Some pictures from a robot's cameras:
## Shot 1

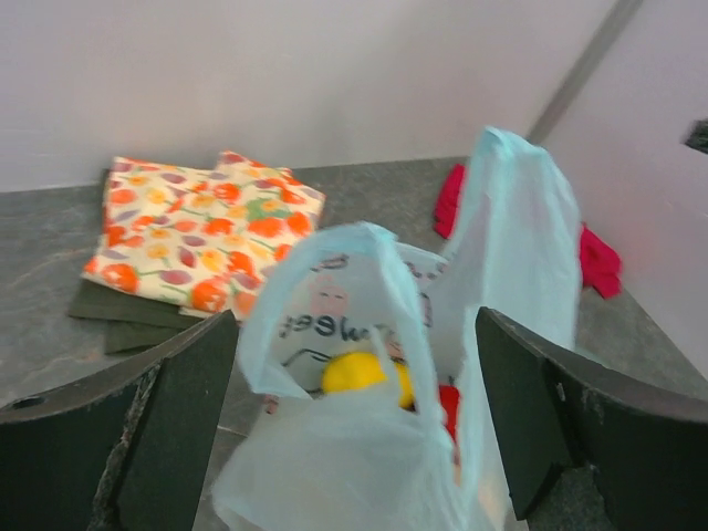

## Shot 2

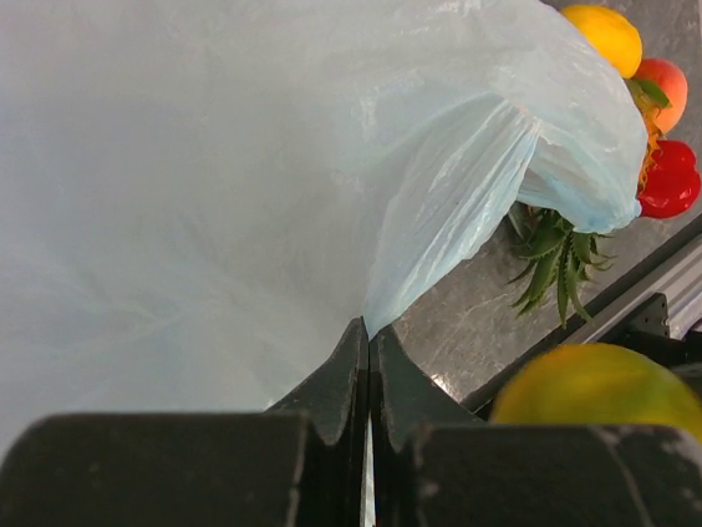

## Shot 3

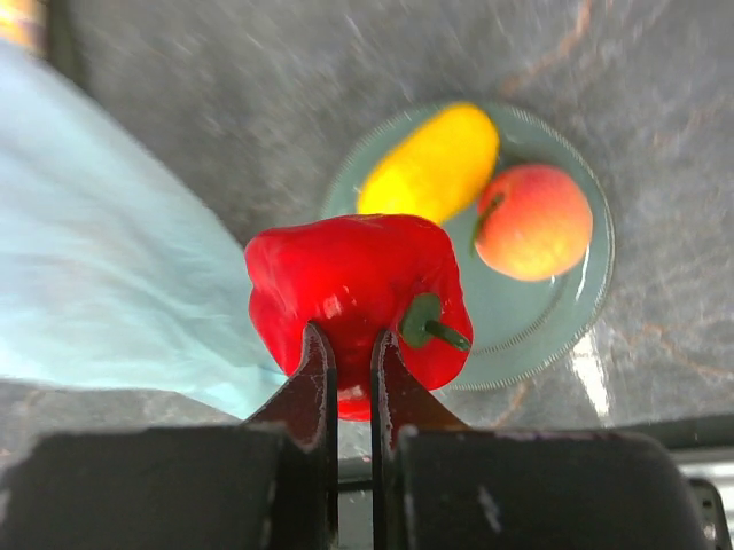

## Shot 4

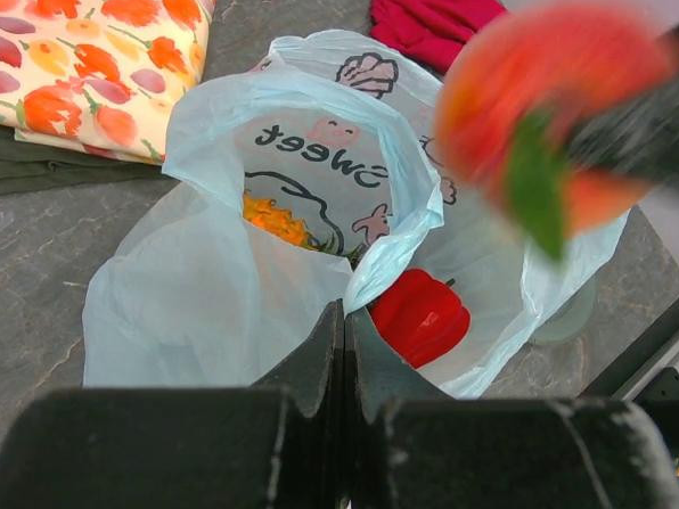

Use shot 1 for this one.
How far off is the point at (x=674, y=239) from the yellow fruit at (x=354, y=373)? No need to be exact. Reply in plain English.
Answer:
Best guess: 65 cm.
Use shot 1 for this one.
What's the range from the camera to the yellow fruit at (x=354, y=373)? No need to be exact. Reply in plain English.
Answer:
Close to 45 cm.
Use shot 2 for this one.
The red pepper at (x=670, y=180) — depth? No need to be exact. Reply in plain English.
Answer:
It's about 41 cm away.
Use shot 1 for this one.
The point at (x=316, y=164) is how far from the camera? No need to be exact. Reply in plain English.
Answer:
Roughly 76 cm from the viewpoint.
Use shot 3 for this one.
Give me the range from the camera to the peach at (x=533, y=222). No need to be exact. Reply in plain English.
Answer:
Around 26 cm.
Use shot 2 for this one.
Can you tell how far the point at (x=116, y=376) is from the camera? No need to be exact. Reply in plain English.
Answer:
About 26 cm from the camera.
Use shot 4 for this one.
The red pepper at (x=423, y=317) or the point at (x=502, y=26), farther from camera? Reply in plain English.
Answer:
The red pepper at (x=423, y=317) is further away.
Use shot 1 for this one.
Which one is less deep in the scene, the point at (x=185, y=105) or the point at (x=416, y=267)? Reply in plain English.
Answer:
The closer one is the point at (x=416, y=267).
